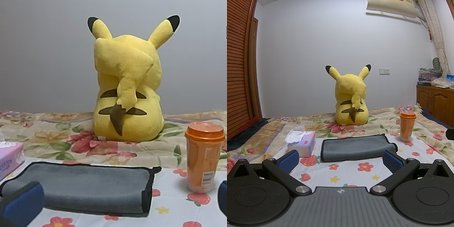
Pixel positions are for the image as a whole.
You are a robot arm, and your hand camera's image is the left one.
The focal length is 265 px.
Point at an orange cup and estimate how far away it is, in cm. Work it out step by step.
Pixel: (203, 157)
Edges: (186, 157), (219, 157)
Size in pixels = 219 - 186 = 33 px
Actual size ~ 6.8 cm
Distance = focal length * actual size / size in pixels = 265 * 6.8 / 33 = 54.6 cm
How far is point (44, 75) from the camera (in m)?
1.927
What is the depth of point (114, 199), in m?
0.459
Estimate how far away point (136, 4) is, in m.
1.722
